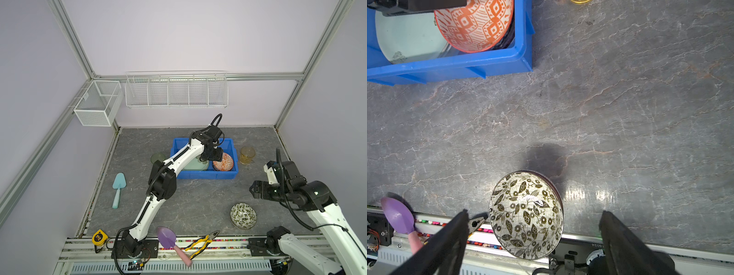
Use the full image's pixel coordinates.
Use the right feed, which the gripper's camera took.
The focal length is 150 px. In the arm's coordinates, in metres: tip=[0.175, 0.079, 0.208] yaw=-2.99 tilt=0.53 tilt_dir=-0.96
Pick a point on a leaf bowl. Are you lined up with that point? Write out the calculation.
Leaf bowl: at (524, 221)
Going straight down, the gripper lands at: (559, 161)
Error right in the image ≈ -0.059 m
Error up in the image ≈ -0.092 m
Image right, in the arm's axes = (cos(yaw), sin(yaw)) = (cos(-2.99), sin(-2.99)) = (-0.989, -0.151)
Image up, in the arm's axes = (-sin(yaw), cos(yaw)) = (0.151, -0.989)
Move = error right × image right + error up × image up = -0.059 × (-0.989, -0.151) + (-0.092) × (0.151, -0.989) = (0.044, 0.100) m
Target = tip + move = (0.175, 0.079) + (0.044, 0.100) = (0.219, 0.179) m
Distance to move = √(0.044² + 0.100²) = 0.109 m
Lined up (within 0.02 m)? 0.109 ≥ 0.02, so no
